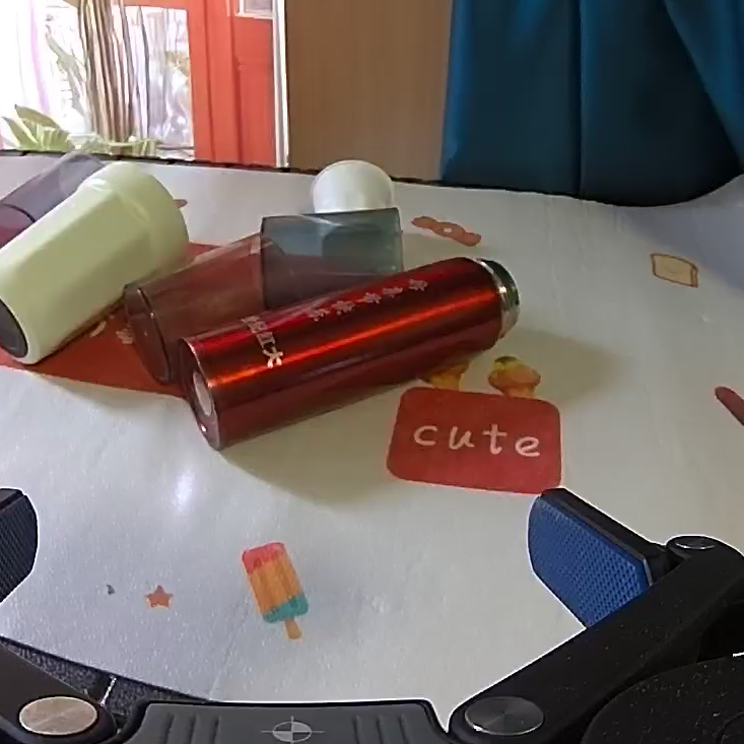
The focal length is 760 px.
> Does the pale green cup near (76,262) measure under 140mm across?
Yes
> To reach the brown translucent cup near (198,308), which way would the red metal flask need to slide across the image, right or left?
left
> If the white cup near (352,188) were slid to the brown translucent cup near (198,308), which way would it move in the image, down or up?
down
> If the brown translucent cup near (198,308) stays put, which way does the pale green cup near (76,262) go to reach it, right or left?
right
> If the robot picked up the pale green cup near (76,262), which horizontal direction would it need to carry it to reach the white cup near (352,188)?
right
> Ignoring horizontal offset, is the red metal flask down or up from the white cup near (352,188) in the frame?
down
